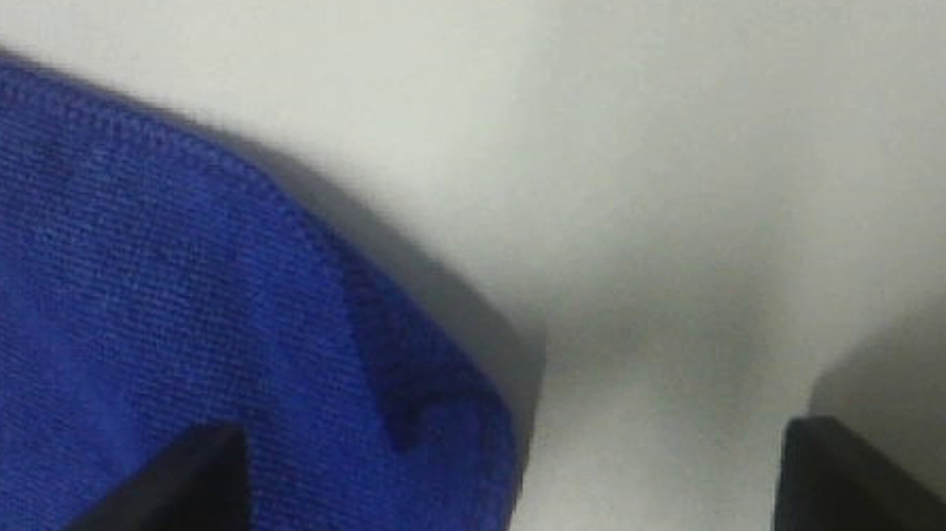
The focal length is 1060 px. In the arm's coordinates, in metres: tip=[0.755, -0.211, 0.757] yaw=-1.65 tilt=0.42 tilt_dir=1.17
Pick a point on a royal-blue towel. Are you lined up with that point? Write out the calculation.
Royal-blue towel: pixel (73, 282)
Where the gripper would land: (572, 429)
Error right in the image ≈ -0.076 m
Error up in the image ≈ 0.012 m
Image right, in the arm's axes = (cos(yaw), sin(yaw)) = (cos(-1.65), sin(-1.65)) = (-0.079, -0.997)
Image up, in the arm's axes = (-sin(yaw), cos(yaw)) = (0.997, -0.079)
Move = error right × image right + error up × image up = -0.076 × (-0.079, -0.997) + 0.012 × (0.997, -0.079) = (0.018, 0.075) m
New position = tip + move = (0.755, -0.211) + (0.018, 0.075) = (0.773, -0.136) m
Distance to move = √(0.018² + 0.075²) = 0.077 m
Lined up (within 0.02 m)? 0.077 ≥ 0.02, so no
